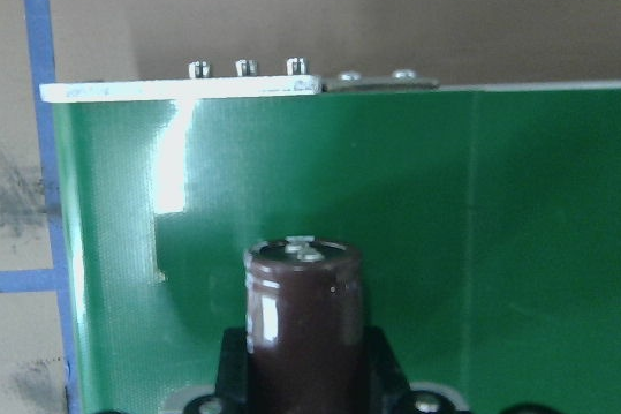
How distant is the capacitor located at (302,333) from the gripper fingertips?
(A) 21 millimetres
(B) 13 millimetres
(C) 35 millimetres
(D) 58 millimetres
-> (C)
